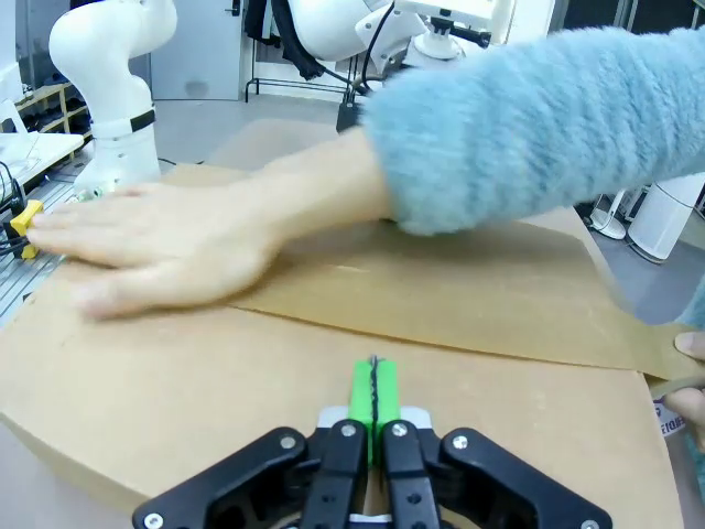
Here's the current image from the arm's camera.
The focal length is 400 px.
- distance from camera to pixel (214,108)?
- 342.5cm
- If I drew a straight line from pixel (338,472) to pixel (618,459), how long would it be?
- 14.8cm
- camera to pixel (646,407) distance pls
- 16.8cm
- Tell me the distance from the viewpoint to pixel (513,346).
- 19.8cm
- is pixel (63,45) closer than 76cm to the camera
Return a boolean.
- true
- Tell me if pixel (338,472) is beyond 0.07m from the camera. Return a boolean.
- true
